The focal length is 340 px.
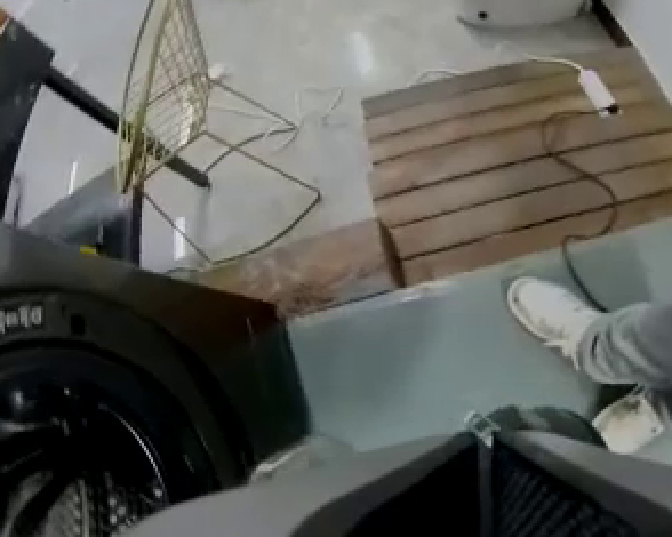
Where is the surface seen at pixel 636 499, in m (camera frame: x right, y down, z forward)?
(0.055, 0.049, 0.043)

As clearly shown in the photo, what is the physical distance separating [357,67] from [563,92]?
762mm

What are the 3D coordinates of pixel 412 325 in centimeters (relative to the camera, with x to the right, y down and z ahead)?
(14.5, 11.3, 66.4)

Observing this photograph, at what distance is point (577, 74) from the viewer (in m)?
0.792

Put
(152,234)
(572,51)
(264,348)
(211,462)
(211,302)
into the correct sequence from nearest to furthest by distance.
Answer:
(211,462) < (211,302) < (264,348) < (572,51) < (152,234)

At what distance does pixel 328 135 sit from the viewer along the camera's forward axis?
1.198 metres

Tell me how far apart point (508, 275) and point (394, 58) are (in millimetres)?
997

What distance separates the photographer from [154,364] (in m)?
0.440

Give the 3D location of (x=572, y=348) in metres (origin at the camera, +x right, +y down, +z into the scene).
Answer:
(0.375, 0.138, 0.461)

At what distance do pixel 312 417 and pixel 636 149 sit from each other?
101.6 cm

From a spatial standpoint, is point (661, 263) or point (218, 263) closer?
point (661, 263)

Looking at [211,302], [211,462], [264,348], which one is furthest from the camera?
[264,348]

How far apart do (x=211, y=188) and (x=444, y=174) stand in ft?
2.975

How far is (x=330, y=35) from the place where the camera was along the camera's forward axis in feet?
4.312

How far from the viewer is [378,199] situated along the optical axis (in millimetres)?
873

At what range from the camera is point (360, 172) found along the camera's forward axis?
3.674ft

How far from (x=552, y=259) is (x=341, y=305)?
0.440 meters

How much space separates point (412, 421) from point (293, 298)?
36.0 cm

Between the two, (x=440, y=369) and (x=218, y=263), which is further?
(x=218, y=263)

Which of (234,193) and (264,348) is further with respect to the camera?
(234,193)

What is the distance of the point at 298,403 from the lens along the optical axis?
2.327ft

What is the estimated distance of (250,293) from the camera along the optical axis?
83.4 centimetres

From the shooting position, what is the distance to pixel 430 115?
934mm
